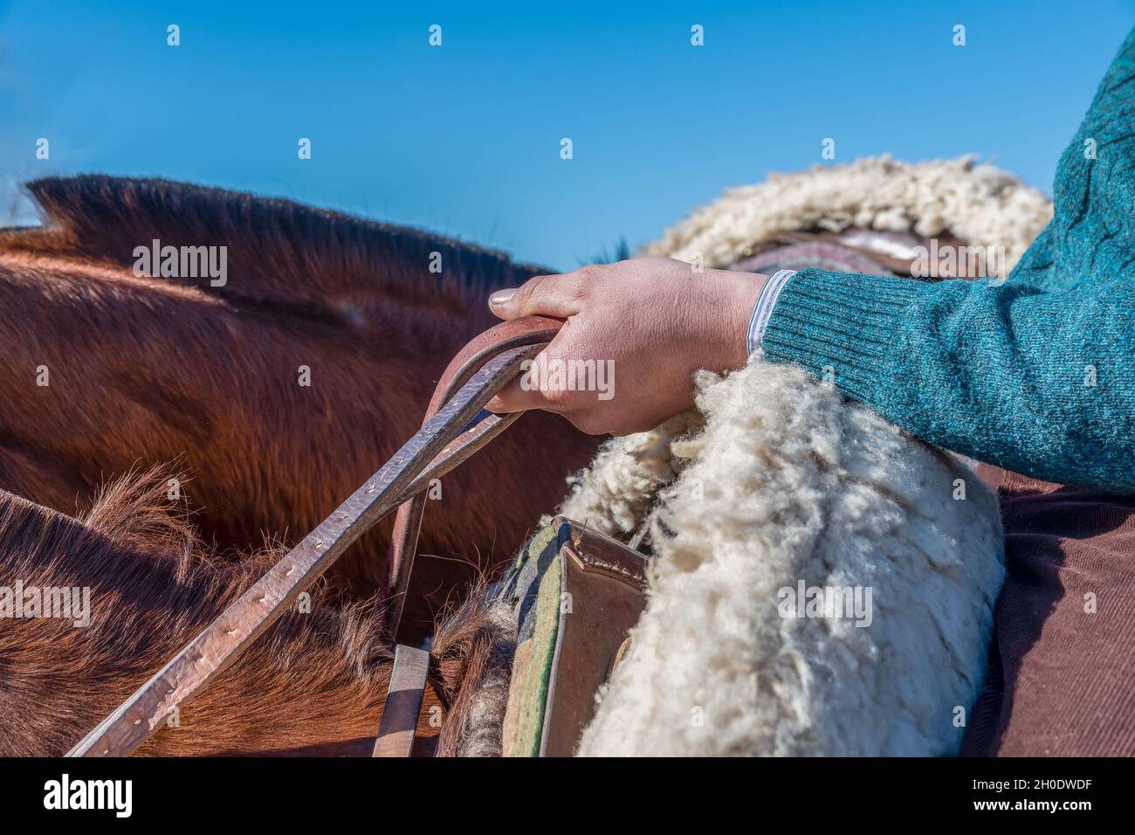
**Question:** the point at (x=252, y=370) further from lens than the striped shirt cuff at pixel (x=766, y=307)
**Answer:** yes

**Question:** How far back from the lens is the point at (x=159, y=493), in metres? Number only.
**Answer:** 0.80

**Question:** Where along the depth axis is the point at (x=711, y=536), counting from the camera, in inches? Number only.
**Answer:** 23

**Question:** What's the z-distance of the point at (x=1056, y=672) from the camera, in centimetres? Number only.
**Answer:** 59

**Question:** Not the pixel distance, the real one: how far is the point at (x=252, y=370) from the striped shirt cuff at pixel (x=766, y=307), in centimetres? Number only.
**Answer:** 46

